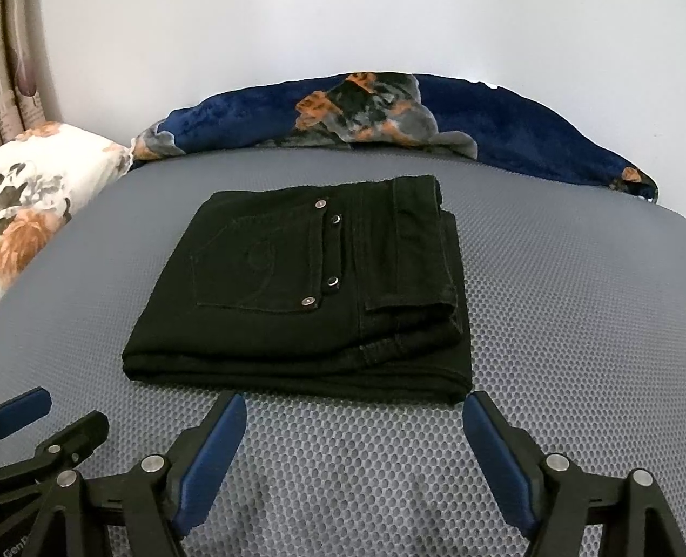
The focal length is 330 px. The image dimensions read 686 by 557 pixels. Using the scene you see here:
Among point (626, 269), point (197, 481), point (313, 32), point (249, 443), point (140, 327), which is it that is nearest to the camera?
point (197, 481)

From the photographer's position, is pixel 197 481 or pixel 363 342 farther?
pixel 363 342

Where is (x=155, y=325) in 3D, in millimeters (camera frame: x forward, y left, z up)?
(231, 149, -34)

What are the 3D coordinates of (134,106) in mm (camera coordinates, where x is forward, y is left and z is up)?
(626, 516, 440)

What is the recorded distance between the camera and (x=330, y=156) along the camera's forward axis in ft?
1.647

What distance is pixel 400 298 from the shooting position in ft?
0.673

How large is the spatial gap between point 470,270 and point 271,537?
266 millimetres

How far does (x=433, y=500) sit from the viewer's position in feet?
0.498

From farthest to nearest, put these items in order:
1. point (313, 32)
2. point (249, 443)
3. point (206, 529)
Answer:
point (313, 32) > point (249, 443) > point (206, 529)

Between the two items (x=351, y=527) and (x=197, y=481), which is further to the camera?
(x=351, y=527)

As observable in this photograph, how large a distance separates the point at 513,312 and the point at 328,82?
0.446 metres

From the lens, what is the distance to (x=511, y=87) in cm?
44.8

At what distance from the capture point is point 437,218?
0.260m

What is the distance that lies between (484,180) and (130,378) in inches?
18.69

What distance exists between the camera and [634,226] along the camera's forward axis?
0.349m

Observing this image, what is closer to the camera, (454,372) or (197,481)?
(197,481)

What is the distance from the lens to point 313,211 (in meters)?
0.298

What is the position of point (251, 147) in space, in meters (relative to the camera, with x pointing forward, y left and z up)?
(0.566, 0.168, 0.245)

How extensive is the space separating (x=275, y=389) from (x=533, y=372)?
18.5 cm

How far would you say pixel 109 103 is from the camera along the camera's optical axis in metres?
0.627

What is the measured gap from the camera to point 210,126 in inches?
20.73

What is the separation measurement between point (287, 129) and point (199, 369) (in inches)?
17.18

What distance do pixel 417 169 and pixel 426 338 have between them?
1.059 ft
